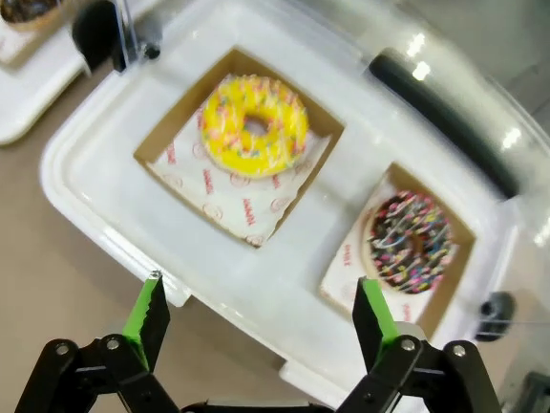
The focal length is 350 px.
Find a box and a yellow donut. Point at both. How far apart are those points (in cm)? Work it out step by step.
Box: pixel (237, 63), depth ≈ 30.4 cm
Yellow donut: pixel (243, 152), depth ≈ 28.0 cm
Offset in the image plane ≈ 8.6 cm
Depth offset = 30.4 - 28.0 = 2.4 cm
Total distance = √(offset in the image plane² + depth offset²) = √(8.6² + 2.4²) = 8.9 cm
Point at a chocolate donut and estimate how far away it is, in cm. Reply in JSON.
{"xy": [411, 245], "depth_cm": 28.0}
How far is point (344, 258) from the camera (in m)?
0.281
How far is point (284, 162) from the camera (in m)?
0.285
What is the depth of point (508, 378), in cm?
30.1
